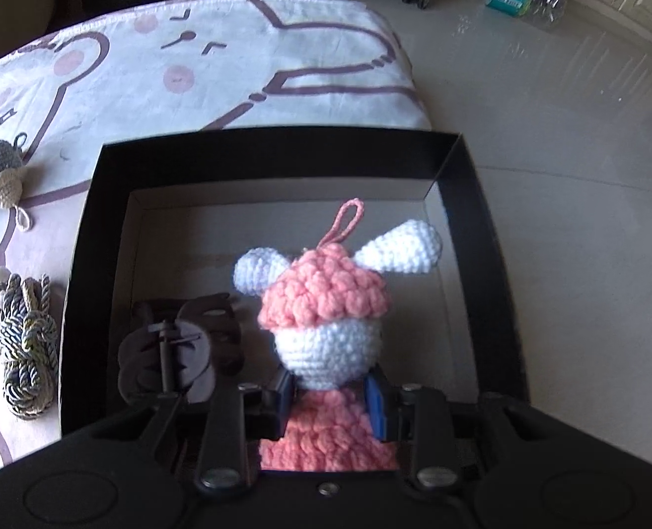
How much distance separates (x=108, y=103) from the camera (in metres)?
0.272

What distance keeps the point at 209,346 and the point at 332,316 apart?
0.056 meters

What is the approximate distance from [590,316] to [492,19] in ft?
2.475

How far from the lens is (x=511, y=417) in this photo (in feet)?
0.243

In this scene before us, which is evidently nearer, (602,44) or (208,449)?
(208,449)

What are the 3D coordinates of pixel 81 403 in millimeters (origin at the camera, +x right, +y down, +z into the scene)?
(-110, 61, 130)

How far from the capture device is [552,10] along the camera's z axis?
668mm

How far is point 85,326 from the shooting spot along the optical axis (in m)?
0.147

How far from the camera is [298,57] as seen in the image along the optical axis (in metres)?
0.306

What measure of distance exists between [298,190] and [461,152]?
3.95 inches

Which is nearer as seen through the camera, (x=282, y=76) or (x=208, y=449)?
(x=208, y=449)

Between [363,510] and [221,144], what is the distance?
181mm

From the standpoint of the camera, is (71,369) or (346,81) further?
(346,81)

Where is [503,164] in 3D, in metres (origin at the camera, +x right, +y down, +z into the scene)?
(0.269, -0.156, 0.506)

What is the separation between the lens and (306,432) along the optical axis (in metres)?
0.121

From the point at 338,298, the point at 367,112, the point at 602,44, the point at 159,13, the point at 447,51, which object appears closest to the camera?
the point at 338,298

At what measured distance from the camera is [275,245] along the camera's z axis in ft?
0.736

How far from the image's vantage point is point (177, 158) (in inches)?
7.39

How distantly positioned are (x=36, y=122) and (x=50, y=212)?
13.5cm

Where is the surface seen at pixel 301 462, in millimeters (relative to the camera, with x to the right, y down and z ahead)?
(-9, 69, 116)

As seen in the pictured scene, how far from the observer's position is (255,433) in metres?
0.091

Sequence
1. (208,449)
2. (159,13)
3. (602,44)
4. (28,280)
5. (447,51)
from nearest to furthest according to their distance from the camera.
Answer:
(208,449)
(28,280)
(159,13)
(447,51)
(602,44)

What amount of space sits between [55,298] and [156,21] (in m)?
0.328
